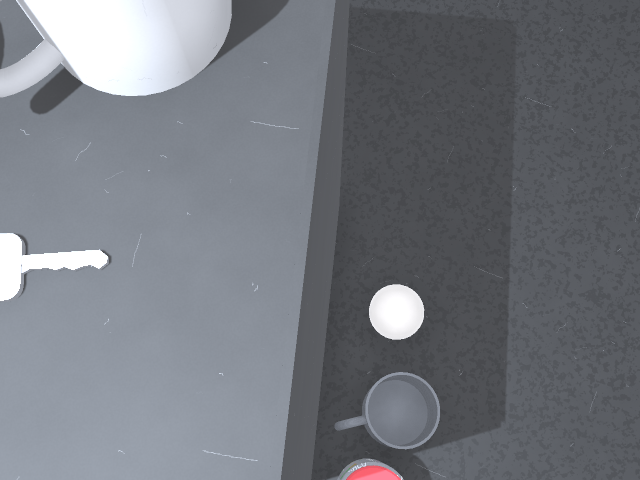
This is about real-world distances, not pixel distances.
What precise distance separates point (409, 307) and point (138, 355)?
594 millimetres

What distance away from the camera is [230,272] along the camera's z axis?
256 millimetres

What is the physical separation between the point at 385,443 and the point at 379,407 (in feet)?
0.292

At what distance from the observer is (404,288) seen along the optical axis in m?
0.831

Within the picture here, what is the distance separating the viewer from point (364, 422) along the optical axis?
772 millimetres

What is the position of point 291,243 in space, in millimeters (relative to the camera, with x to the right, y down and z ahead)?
(-11, 1, 259)

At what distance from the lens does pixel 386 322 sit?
81.6 centimetres

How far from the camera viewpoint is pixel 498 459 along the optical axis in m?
0.828

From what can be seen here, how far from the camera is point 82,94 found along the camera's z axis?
0.909 feet

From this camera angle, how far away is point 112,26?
230 mm

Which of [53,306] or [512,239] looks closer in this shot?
[53,306]

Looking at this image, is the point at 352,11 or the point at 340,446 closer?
the point at 340,446

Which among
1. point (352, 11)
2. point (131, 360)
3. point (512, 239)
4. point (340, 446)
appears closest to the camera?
point (131, 360)

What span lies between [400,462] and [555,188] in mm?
419

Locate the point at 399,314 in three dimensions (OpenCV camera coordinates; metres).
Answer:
(0.095, 0.089, 0.810)

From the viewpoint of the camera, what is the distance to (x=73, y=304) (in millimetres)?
253

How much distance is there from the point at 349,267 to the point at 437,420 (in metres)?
0.234

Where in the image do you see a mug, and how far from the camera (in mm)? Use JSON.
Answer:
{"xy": [398, 411], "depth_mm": 841}
